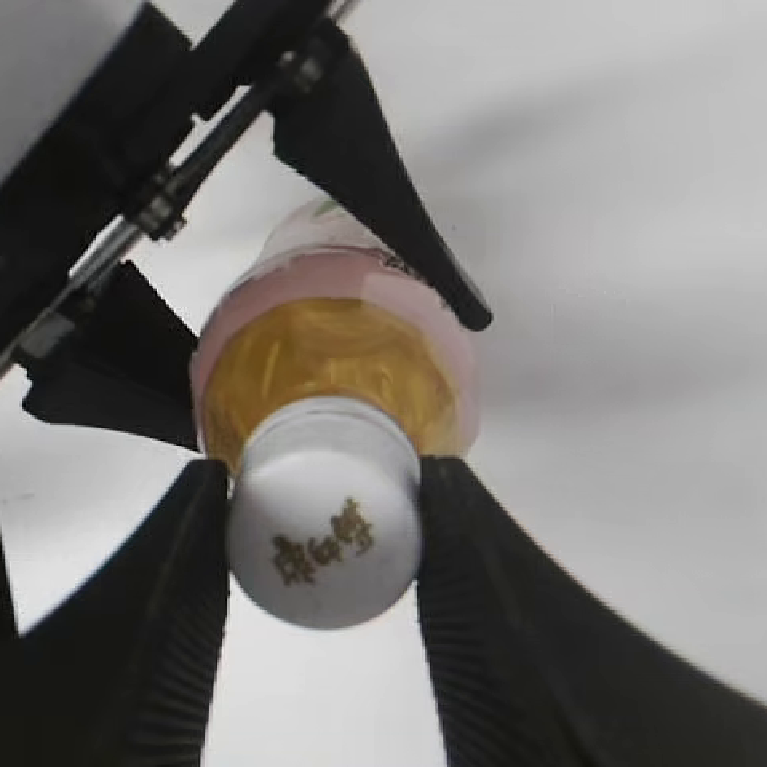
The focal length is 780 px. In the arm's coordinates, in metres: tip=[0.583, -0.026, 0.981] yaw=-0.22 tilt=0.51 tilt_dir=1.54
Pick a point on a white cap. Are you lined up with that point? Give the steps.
White cap: at (323, 534)
Spot straight below the gripper: (326, 518)
Gap right in the picture ≈ 0.000 m
Gap up in the picture ≈ -0.001 m
Picture right, in the arm's axes = (cos(yaw), sin(yaw)) = (cos(-0.22), sin(-0.22)) = (0.976, -0.218)
Picture up, in the arm's axes = (-sin(yaw), cos(yaw)) = (0.218, 0.976)
Move = gap right * picture right + gap up * picture up = 0.000 * (0.976, -0.218) + (-0.001) * (0.218, 0.976) = (0.000, -0.001) m
Goal = tip + move = (0.583, -0.026) + (0.000, -0.001) = (0.583, -0.027) m
Distance to move = sqrt(0.000^2 + (-0.001)^2) = 0.001 m
Lined up (within 0.02 m)? 0.001 < 0.02, so yes
